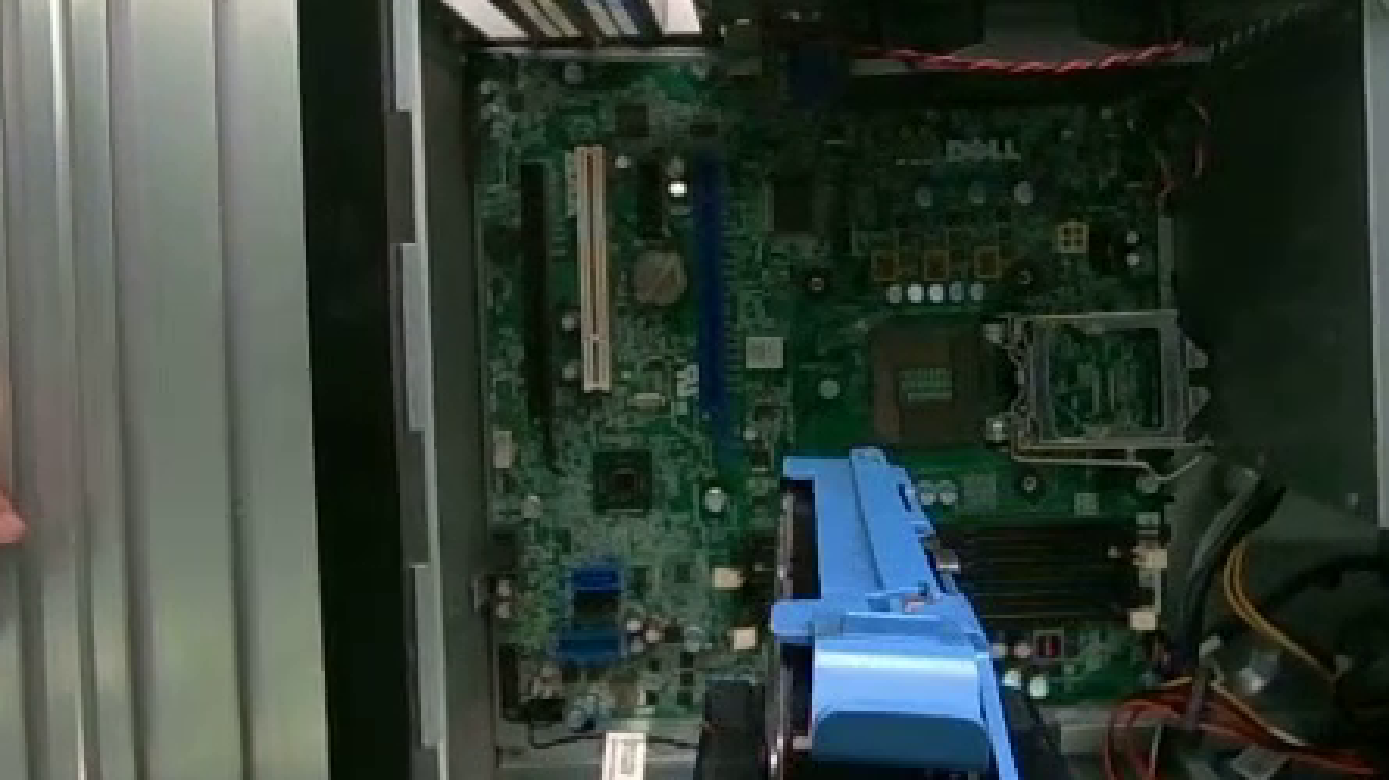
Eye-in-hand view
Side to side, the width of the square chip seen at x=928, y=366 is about 4.2 centimeters.
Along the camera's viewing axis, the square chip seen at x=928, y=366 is 44.5 centimeters out.
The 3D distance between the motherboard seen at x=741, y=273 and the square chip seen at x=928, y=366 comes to 7.5 centimeters.
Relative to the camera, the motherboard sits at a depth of 44.3 centimeters.
